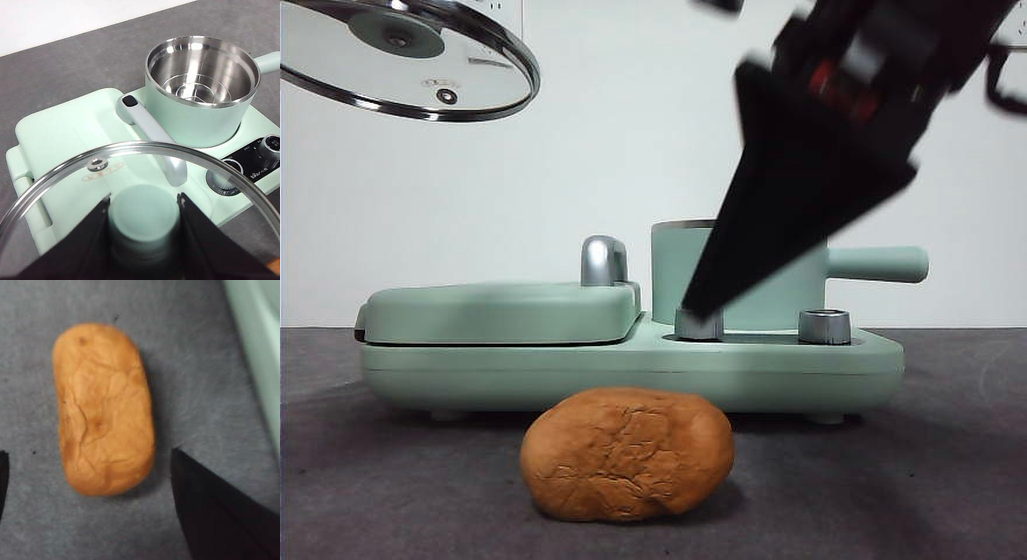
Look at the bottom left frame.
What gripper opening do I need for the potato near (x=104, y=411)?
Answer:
Close to 0.046 meters.
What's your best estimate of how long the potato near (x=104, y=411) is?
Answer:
That's around 0.089 meters.
